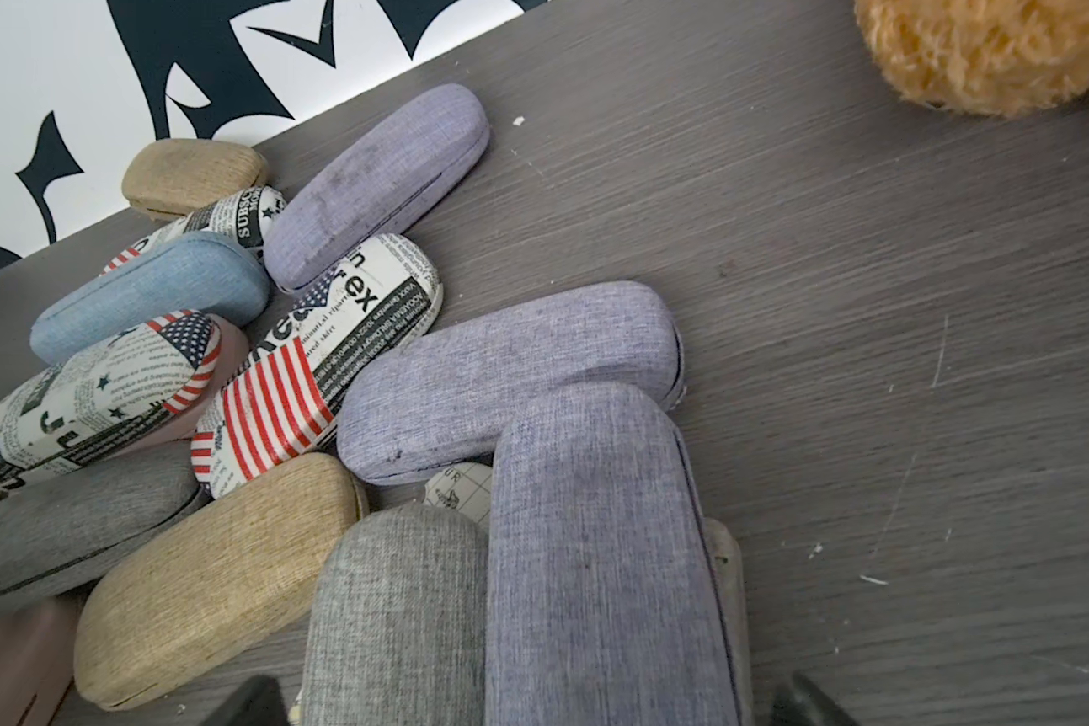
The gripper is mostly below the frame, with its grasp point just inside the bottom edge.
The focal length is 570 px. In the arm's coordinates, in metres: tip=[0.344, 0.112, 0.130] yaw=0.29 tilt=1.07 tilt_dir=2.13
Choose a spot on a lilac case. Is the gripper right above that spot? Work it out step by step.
Lilac case: at (606, 613)
Going straight down, the gripper lands at: (627, 715)
Gap right in the image ≈ -0.004 m
Gap up in the image ≈ 0.021 m
Image right, in the arm's axes = (cos(yaw), sin(yaw)) = (cos(0.29), sin(0.29)) = (0.958, 0.286)
Image up, in the arm's axes = (-sin(yaw), cos(yaw)) = (-0.286, 0.958)
Move = gap right · image right + gap up · image up = -0.004 · (0.958, 0.286) + 0.021 · (-0.286, 0.958) = (-0.010, 0.019) m
New position = tip + move = (0.344, 0.112) + (-0.010, 0.019) = (0.334, 0.131) m
Length of the move = √((-0.010)² + 0.019²) = 0.021 m
Lined up (within 0.02 m)? 0.021 ≥ 0.02, so no
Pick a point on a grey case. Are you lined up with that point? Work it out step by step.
Grey case: at (396, 701)
Going straight down, the gripper lands at: (627, 715)
Gap right in the image ≈ -0.065 m
Gap up in the image ≈ 0.003 m
Image right, in the arm's axes = (cos(yaw), sin(yaw)) = (cos(0.29), sin(0.29)) = (0.958, 0.286)
Image up, in the arm's axes = (-sin(yaw), cos(yaw)) = (-0.286, 0.958)
Move = gap right · image right + gap up · image up = -0.065 · (0.958, 0.286) + 0.003 · (-0.286, 0.958) = (-0.063, -0.016) m
New position = tip + move = (0.344, 0.112) + (-0.063, -0.016) = (0.281, 0.096) m
Length of the move = √((-0.063)² + (-0.016)²) = 0.065 m
Lined up (within 0.02 m)? 0.065 ≥ 0.02, so no
